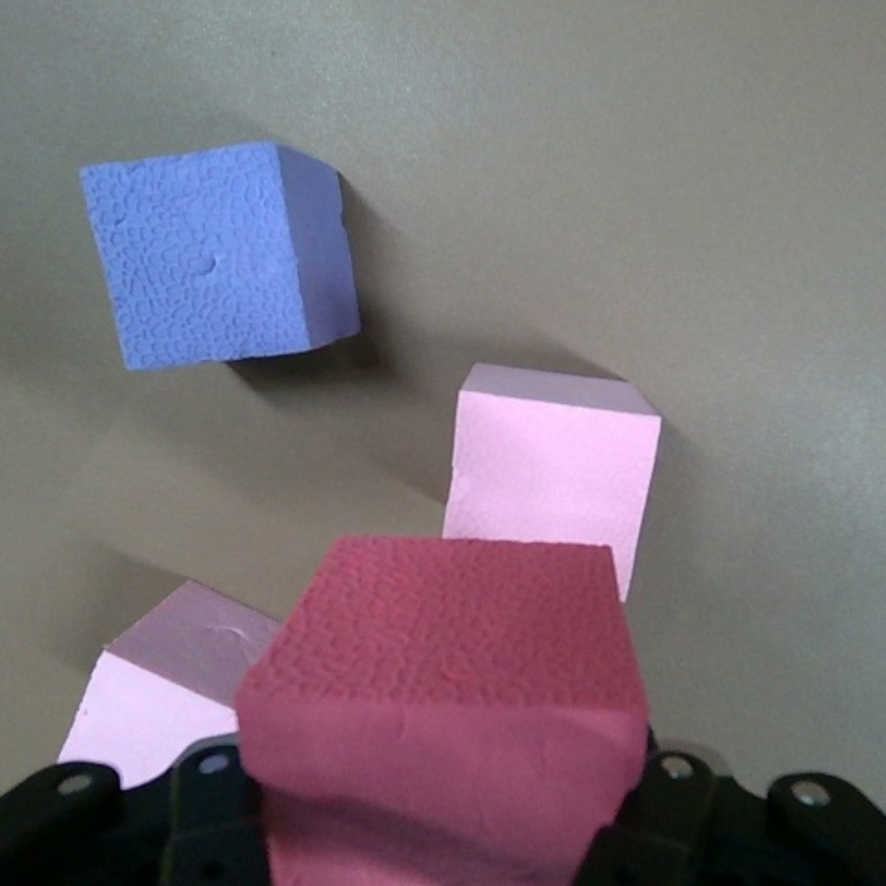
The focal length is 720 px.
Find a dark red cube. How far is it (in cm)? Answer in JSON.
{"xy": [451, 700], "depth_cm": 10.0}
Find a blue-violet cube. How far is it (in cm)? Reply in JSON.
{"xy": [218, 253], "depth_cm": 20.5}
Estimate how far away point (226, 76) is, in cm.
25.0
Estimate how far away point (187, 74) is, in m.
0.250
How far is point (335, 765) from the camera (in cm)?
10.2
